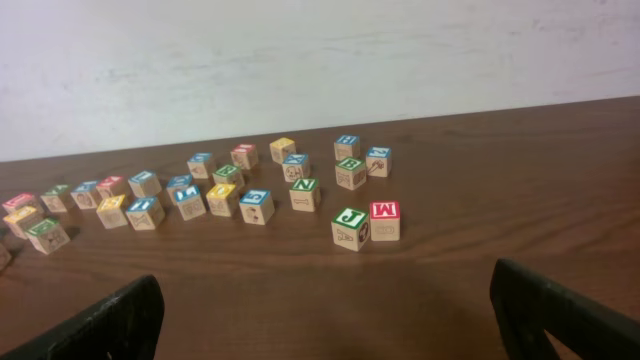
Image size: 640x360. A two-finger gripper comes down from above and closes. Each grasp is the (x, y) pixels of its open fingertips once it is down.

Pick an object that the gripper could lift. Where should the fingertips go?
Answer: [[331, 248], [403, 216]]

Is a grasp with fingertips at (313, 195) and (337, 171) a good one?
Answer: No

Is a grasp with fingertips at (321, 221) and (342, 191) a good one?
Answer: No

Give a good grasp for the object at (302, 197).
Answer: [[305, 216], [322, 186]]

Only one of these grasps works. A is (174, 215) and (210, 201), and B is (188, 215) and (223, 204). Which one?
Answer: A

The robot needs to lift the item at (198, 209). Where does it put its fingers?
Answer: [[172, 228], [212, 191]]

